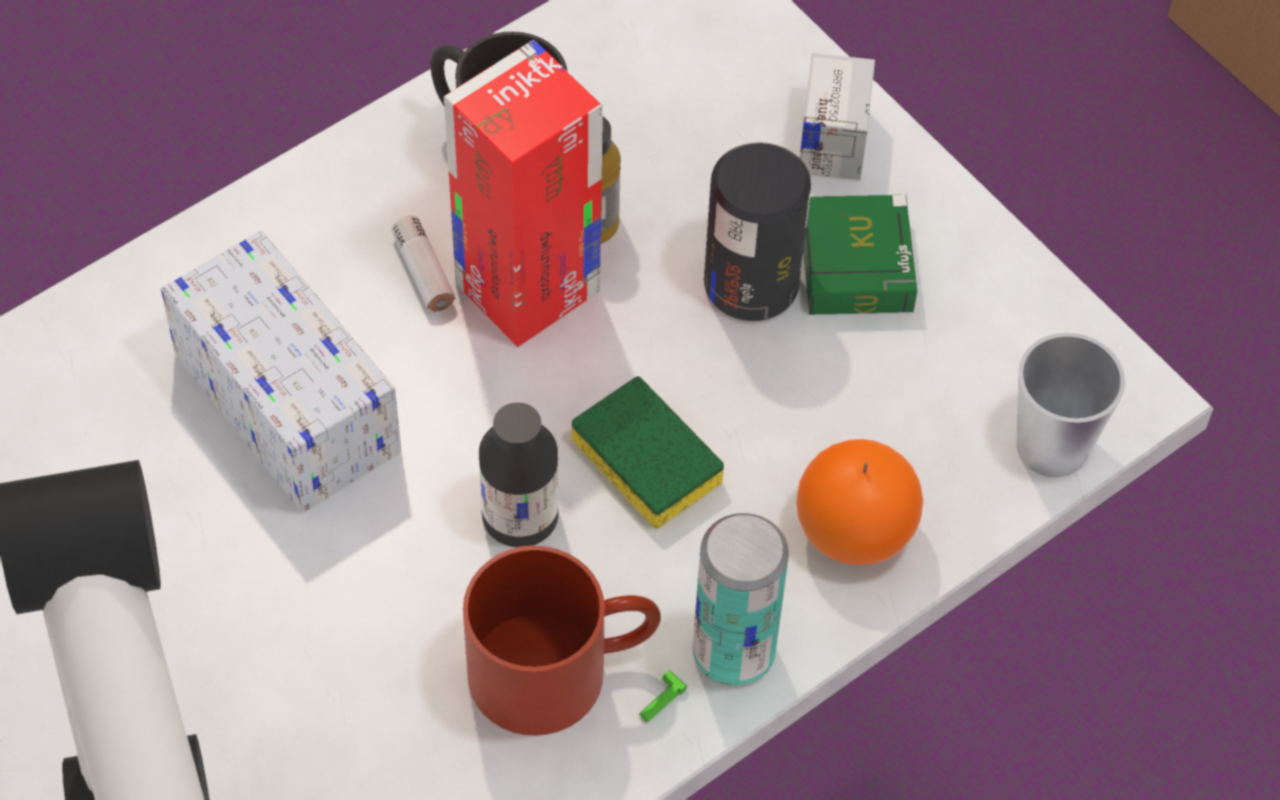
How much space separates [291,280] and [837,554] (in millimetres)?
398

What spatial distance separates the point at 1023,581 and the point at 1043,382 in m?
1.040

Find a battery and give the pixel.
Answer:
(423, 263)

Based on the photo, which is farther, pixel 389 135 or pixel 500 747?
pixel 389 135

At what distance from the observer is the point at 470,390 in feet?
6.134

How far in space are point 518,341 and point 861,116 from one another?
0.942 ft

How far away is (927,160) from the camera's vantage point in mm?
1981

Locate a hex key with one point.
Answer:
(664, 696)

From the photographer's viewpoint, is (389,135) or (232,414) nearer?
(232,414)

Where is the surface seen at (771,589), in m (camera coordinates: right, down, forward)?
(0.078, 0.113, 1.655)

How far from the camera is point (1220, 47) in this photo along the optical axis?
3.195 m

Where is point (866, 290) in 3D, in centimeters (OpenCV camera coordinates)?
(15.4, -7.4, 188.7)

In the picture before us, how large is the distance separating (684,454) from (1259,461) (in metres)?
1.274

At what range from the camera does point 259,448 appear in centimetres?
181.9

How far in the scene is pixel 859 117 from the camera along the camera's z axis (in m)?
1.928

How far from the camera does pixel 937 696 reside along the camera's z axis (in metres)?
2.773

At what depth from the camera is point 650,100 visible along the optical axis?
2.006 m

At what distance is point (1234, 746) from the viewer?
275.0 centimetres

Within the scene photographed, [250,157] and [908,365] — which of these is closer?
[908,365]
